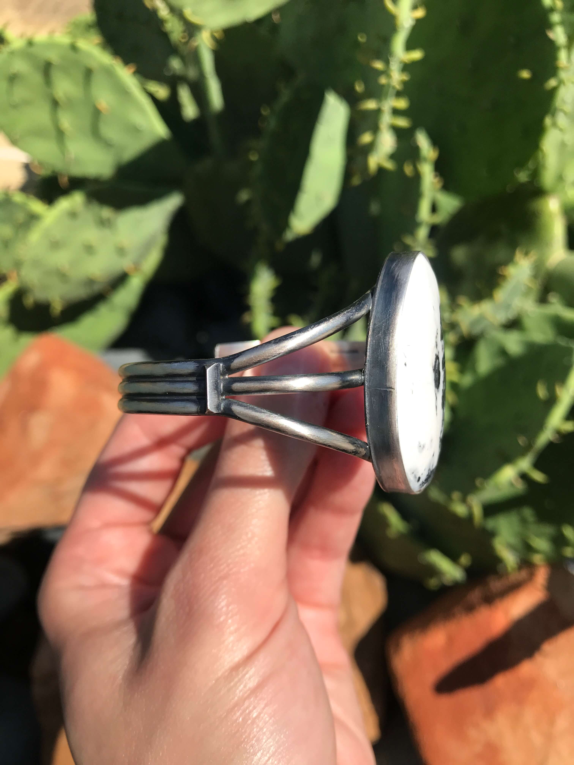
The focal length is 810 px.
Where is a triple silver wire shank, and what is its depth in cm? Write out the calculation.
Pixel: (218, 384)
Endpoints: (122, 393), (363, 377)
Size in pixels = sqrt((363 - 122)^2 + (393 - 377)^2) = 242 px
Real size ≈ 4.2 cm
Distance = focal length * real size / size in pixels = 810 * 4.2 / 242 = 14.1 cm
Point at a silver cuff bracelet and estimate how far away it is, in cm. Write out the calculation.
Pixel: (379, 372)
Endpoints: (119, 401), (443, 369)
Size in pixels = sqrt((443 - 119)^2 + (401 - 369)^2) = 326 px
Real size ≈ 5.5 cm
Distance = focal length * real size / size in pixels = 810 * 5.5 / 326 = 13.7 cm
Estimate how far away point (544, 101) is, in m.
0.181
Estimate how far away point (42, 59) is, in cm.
20.8
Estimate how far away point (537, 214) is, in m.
0.202
